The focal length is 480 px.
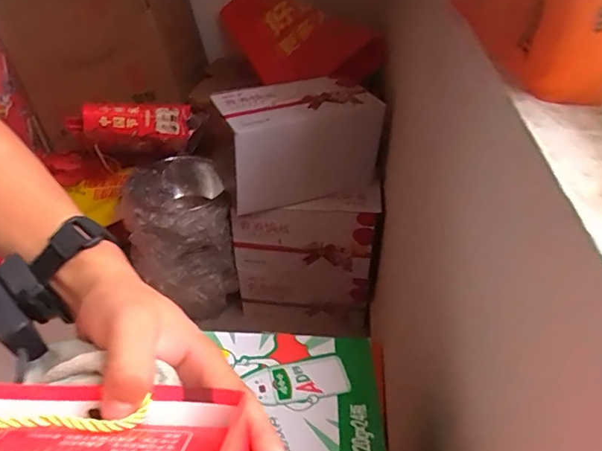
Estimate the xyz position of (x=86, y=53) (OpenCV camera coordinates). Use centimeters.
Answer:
(-59.4, -47.6, 127.6)

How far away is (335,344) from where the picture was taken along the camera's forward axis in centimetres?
48.6

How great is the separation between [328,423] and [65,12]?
1274mm

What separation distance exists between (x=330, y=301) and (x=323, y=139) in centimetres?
45.3

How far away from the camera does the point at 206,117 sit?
1280 millimetres

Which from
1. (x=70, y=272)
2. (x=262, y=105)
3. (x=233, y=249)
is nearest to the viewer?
(x=70, y=272)

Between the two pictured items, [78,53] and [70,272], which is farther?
[78,53]

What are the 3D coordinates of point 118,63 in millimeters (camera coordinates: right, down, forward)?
(-503, -444, 1278)

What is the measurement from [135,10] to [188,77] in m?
0.20

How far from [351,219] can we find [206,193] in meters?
0.40

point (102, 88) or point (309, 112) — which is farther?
point (102, 88)

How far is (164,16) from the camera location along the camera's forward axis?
1.21 m

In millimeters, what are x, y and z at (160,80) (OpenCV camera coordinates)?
(-385, -393, 1276)

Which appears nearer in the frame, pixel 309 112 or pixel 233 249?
pixel 309 112

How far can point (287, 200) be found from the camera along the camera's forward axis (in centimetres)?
116.5

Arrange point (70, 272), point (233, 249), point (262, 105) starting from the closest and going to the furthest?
point (70, 272), point (262, 105), point (233, 249)

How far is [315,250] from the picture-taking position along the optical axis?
122.9 centimetres

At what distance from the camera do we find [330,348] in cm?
48.3

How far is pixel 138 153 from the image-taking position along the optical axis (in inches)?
51.38

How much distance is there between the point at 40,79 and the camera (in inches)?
51.18

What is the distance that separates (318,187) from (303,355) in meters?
0.71

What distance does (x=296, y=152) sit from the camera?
3.669 feet

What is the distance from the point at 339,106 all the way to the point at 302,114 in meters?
0.09
